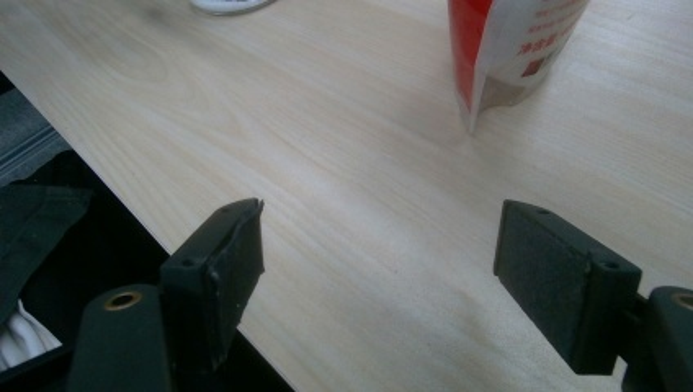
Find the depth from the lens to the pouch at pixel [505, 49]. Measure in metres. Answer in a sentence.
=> The pouch at pixel [505, 49] has a depth from the camera of 0.133m.
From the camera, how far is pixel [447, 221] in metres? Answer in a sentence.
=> Relative to the camera, pixel [447, 221] sits at a depth of 0.142m.
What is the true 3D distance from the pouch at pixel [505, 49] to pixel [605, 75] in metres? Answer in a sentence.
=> The straight-line distance between the pouch at pixel [505, 49] and pixel [605, 75] is 0.080m.
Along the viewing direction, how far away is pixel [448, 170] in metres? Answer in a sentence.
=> The camera is separated from pixel [448, 170] by 0.155m.
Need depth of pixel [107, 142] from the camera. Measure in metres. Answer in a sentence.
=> The camera depth at pixel [107, 142] is 0.191m.
